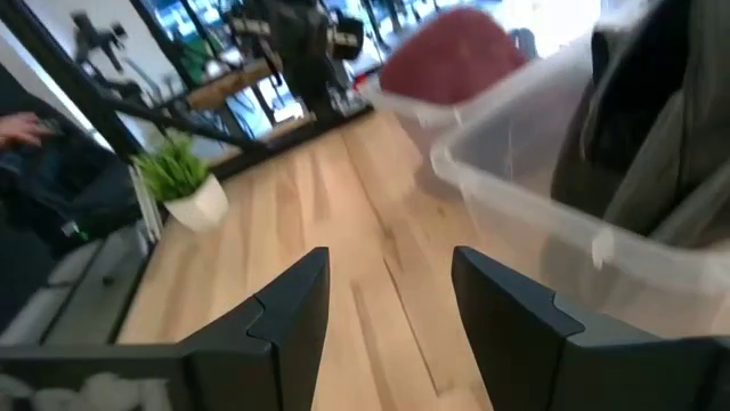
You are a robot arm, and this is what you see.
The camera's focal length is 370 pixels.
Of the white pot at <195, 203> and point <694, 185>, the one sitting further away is the white pot at <195, 203>.
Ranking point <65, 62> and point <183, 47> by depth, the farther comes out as point <183, 47>.
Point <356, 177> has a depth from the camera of 58.4 cm.
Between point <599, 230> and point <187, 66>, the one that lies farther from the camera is point <187, 66>.
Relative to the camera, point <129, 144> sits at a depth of 69.1 cm.
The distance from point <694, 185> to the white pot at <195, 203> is 59.7 cm.
